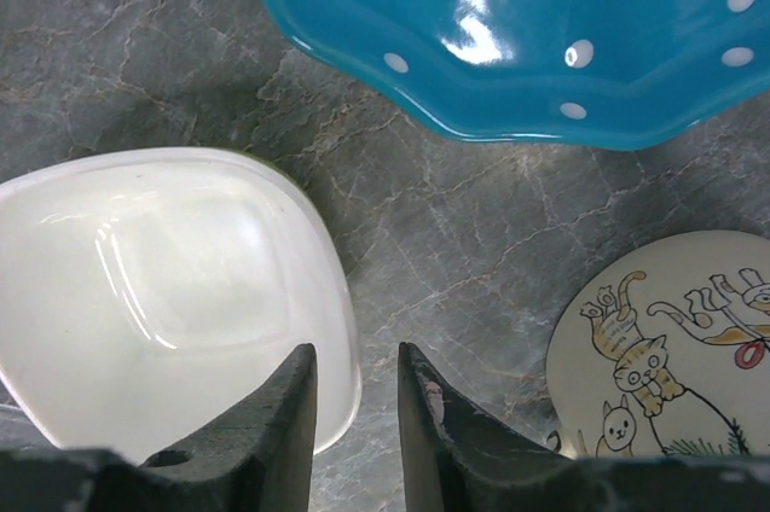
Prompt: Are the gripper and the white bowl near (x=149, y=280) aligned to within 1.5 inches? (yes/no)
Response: no

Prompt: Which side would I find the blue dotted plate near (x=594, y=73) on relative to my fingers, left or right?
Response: right

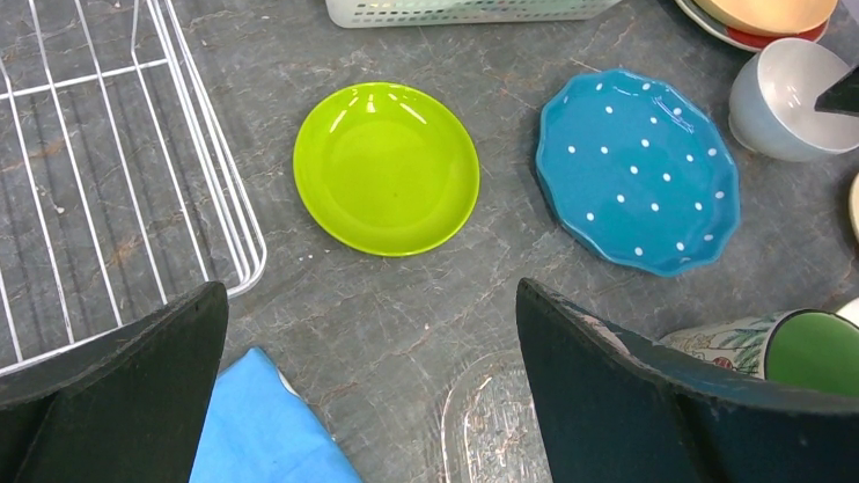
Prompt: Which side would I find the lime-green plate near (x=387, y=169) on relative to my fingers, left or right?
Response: right

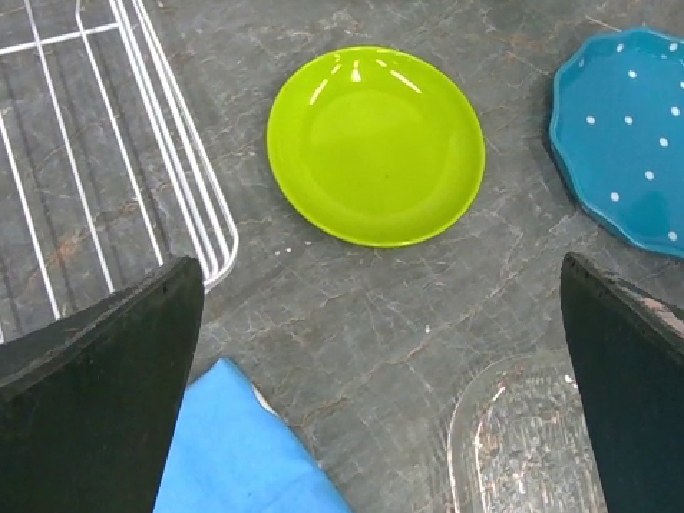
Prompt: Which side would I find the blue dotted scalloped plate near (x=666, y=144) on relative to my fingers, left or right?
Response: right

